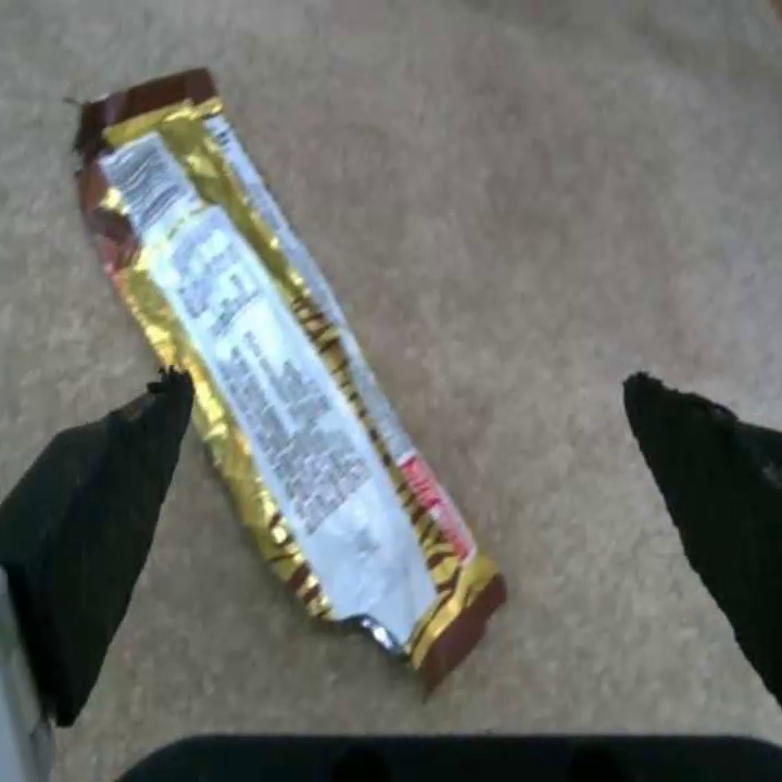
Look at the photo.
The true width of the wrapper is 6.3 cm.
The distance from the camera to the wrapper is 18.6 cm.
